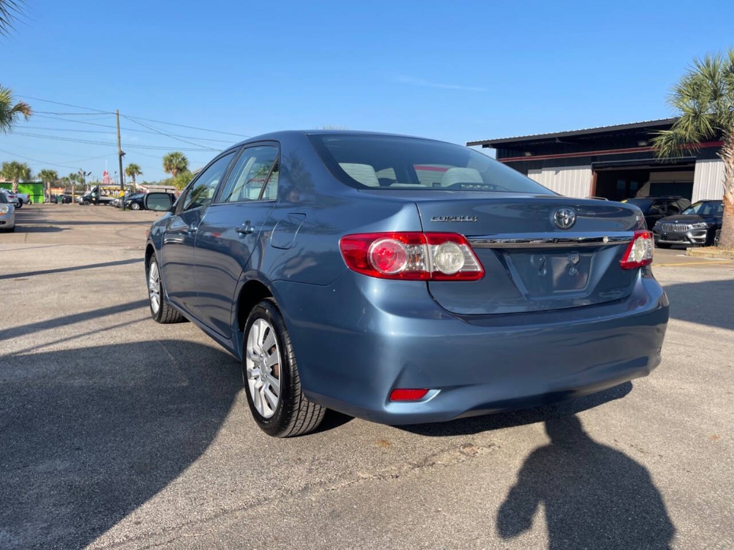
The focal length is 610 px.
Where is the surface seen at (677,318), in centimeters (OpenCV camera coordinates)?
(336, 47, 657)

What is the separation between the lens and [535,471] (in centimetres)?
285

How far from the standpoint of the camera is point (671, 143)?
1873 centimetres

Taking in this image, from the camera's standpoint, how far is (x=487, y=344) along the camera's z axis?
2.42m

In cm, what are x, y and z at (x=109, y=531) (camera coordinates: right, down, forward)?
(-97, 96, 228)

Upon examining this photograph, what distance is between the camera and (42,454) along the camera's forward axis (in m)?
2.90

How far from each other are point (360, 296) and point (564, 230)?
98 centimetres

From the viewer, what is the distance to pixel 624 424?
136 inches

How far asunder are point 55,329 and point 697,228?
17.7 metres

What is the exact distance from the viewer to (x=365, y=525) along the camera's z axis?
2.37m

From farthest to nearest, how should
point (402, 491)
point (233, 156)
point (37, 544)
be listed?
point (233, 156) > point (402, 491) > point (37, 544)

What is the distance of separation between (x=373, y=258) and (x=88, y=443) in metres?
1.80

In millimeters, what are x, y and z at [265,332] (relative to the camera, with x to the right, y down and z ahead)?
(-520, 293, 3119)

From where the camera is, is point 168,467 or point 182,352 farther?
point 182,352

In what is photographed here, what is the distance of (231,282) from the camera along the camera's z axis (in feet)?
11.4

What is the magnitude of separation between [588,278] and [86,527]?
2.34m

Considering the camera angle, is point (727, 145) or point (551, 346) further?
point (727, 145)

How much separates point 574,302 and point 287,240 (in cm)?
135

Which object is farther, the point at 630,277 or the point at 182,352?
the point at 182,352

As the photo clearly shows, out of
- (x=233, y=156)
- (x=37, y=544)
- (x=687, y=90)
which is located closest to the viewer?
(x=37, y=544)

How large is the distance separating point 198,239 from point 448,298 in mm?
2243

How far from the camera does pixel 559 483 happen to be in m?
2.73

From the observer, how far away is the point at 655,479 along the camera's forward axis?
280cm
